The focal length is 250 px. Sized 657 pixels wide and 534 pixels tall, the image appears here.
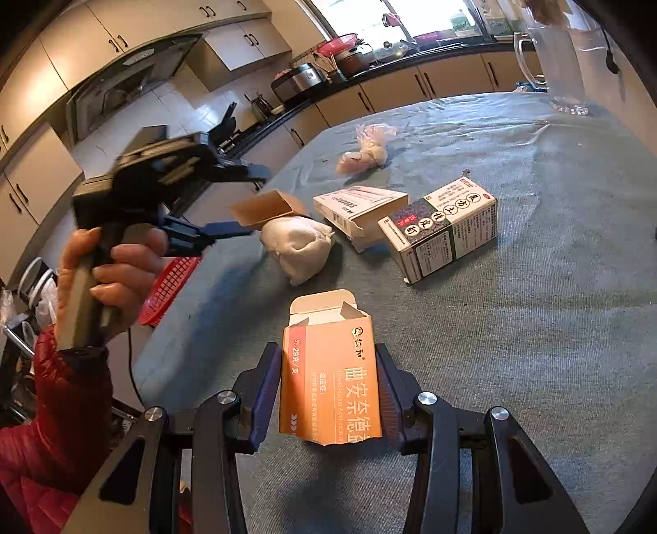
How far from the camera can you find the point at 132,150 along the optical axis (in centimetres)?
14.9

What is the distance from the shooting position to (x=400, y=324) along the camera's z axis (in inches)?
5.87

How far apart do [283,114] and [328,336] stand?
1487 millimetres

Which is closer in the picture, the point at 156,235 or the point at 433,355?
the point at 433,355

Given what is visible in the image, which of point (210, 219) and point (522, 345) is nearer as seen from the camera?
point (522, 345)

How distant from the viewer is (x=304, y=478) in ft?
0.355

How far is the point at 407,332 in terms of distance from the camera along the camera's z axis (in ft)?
0.470

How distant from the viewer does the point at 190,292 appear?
342mm

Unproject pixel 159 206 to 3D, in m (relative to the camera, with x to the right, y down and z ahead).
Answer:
(-0.145, -0.068, 0.179)

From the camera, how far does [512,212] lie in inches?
5.94

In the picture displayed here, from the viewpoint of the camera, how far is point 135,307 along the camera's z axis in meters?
0.155

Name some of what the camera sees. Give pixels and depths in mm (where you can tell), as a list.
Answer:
- white box (361, 209): 178 mm
- cluttered counter (349, 61)
- green-and-white box (444, 229): 136 mm
- crumpled white tissue wad (299, 246): 183 mm
- opened orange medicine box (330, 382): 104 mm
- red basket (168, 287)

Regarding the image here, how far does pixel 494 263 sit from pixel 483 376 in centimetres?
7.6

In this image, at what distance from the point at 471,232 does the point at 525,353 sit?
8.3 cm

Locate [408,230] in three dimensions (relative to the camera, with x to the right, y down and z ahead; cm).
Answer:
(5.2, -3.2, 14.6)

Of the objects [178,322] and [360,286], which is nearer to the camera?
[360,286]

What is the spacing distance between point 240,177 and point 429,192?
6.75 inches

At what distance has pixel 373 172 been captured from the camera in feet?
0.962
